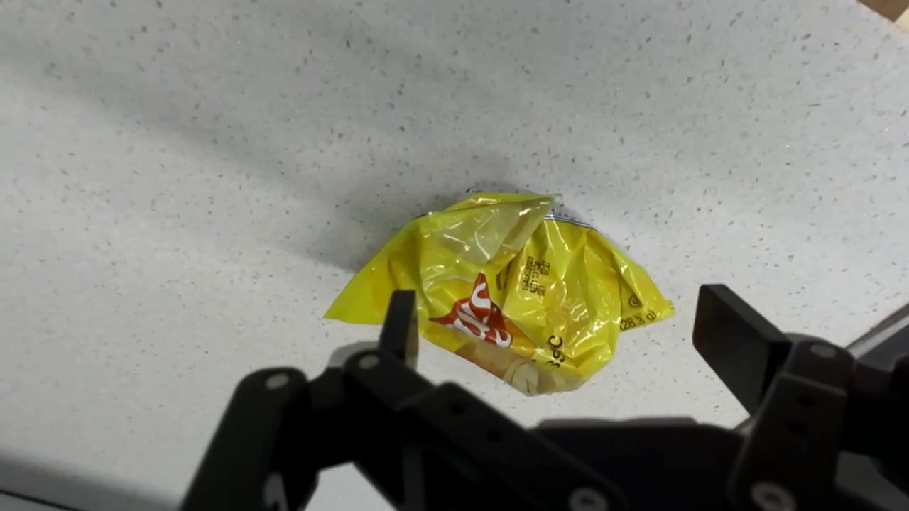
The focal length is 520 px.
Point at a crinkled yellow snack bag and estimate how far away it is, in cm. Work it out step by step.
Pixel: (531, 292)
Edges: (479, 366), (545, 195)
Size in the image = sqrt((545 - 479)**2 + (366 - 195)**2) = 183 px
Actual size ~ 9.6 cm
Depth = focal length * actual size / size in the image = 520 * 9.6 / 183 = 27.3 cm
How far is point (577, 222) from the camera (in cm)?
26.1
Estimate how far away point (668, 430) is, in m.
0.096
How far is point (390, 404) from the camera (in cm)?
9.9
